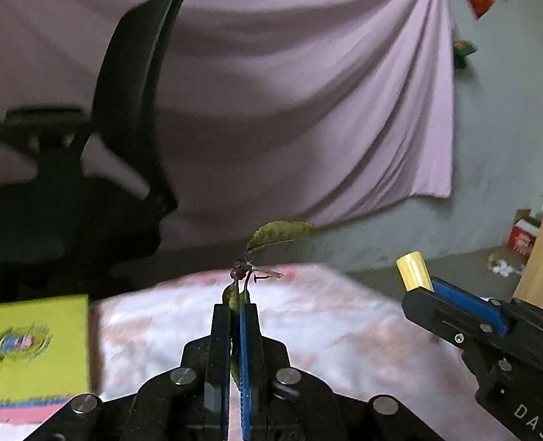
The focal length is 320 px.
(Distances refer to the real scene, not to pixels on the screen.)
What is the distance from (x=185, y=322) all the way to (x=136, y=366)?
0.063 m

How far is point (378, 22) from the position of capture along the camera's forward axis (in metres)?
0.994

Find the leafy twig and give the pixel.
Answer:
(249, 264)

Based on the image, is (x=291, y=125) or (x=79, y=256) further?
(x=291, y=125)

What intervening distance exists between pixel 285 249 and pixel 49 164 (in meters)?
1.003

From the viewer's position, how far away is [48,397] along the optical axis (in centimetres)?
15.7

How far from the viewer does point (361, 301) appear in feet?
1.078

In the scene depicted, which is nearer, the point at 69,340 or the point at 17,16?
the point at 69,340

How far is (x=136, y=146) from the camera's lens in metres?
0.449

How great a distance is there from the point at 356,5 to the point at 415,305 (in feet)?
3.854

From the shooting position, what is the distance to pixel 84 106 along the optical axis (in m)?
0.731

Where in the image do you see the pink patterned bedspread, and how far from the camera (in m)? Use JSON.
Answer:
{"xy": [332, 339], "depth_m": 0.282}

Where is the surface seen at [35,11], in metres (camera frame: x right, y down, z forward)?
(-0.635, -0.612, 0.559)

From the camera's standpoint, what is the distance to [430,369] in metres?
0.246

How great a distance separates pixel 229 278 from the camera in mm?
360

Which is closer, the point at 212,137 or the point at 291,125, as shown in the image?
the point at 212,137

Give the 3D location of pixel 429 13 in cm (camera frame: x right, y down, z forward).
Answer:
(71.3, -88.6, 102.7)

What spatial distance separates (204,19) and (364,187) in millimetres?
826

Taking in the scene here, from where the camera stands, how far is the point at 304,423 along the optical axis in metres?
0.061
